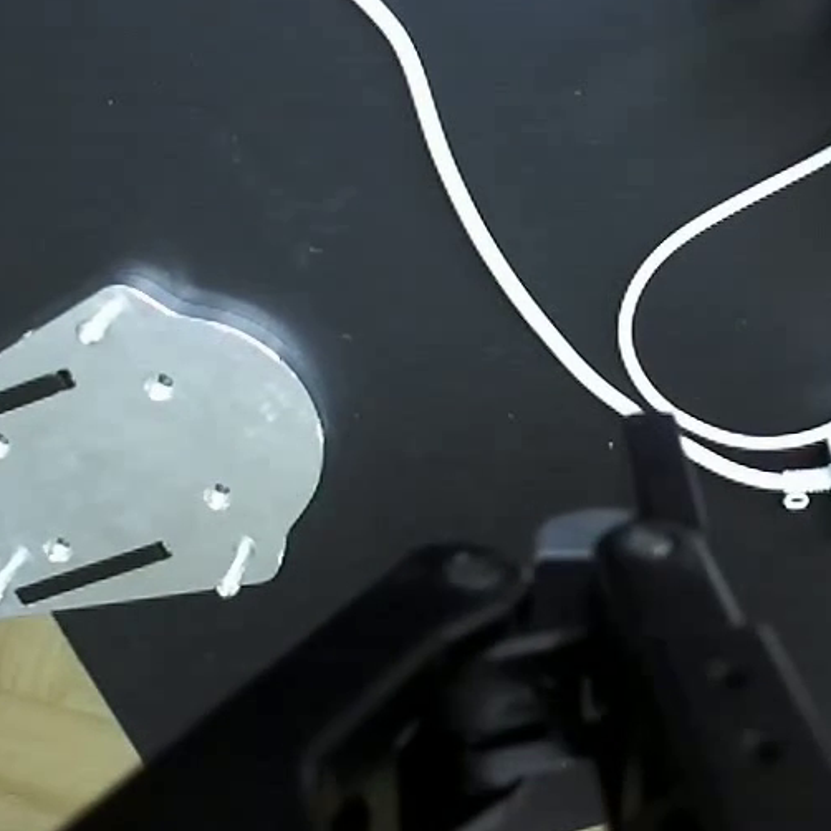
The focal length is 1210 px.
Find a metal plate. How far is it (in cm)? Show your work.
Position in the image: (136, 439)
Opposite edges: (3, 350), (150, 600)
Size in pixels = √((150 - 3)² + (600 - 350)²) = 290 px
True size ≈ 16.5 cm
Depth = focal length · true size / size in pixels = 1210 · 16.5 / 290 = 68.8 cm
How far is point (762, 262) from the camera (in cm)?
64.1
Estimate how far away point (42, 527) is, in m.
0.685
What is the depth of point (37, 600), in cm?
70.3
